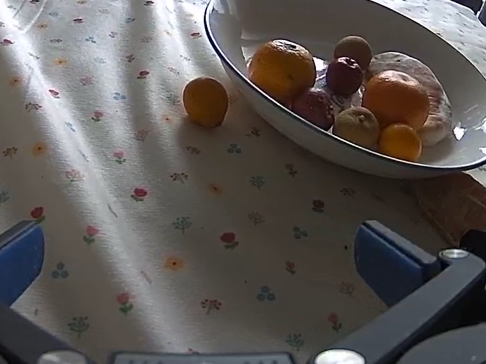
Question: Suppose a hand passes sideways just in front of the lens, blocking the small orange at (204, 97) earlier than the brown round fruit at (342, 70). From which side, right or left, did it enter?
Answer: left

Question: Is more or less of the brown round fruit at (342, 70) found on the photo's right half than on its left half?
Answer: more

